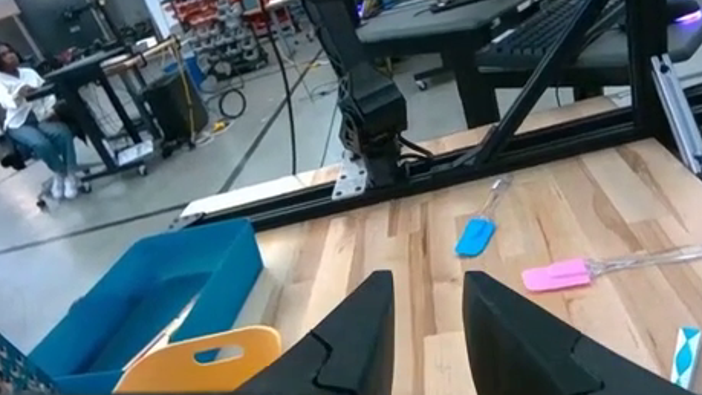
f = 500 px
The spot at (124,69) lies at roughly 410.1 centimetres from the camera.
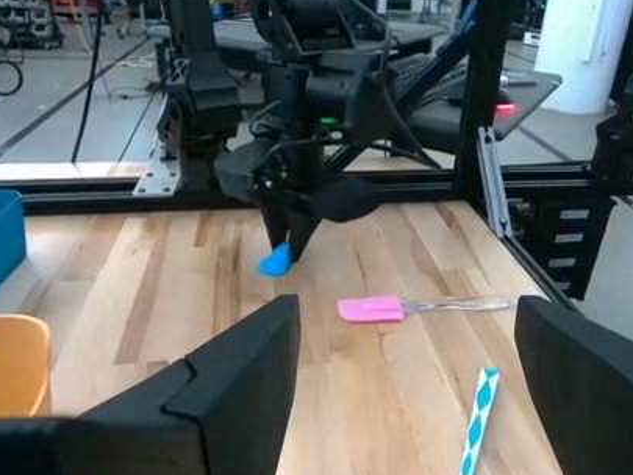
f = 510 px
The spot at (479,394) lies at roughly 37.4 centimetres from the camera.
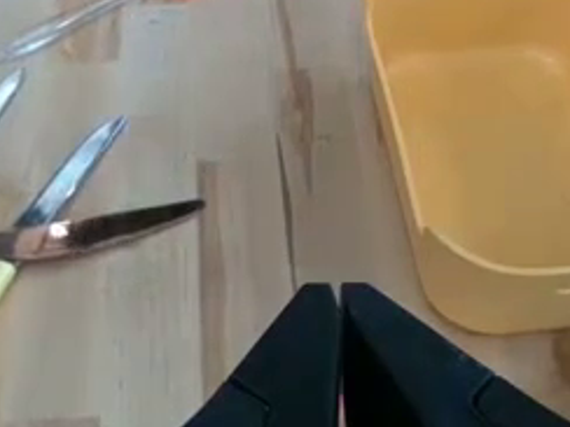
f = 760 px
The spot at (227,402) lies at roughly 7.1 centimetres from the camera.
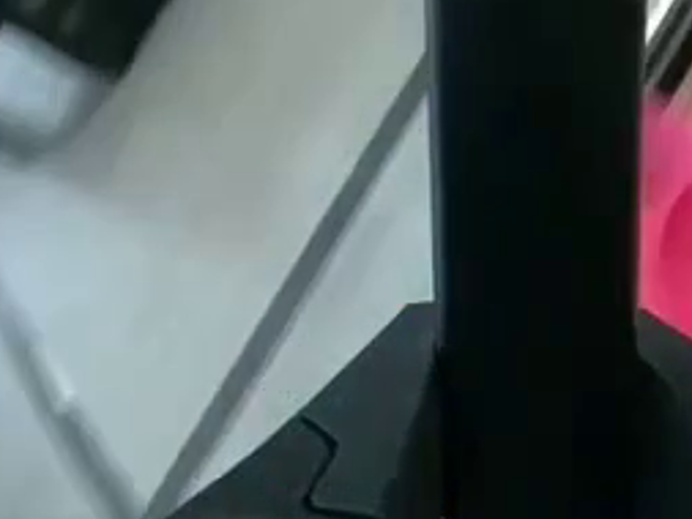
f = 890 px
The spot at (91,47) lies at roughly 266.8 centimetres from the camera.
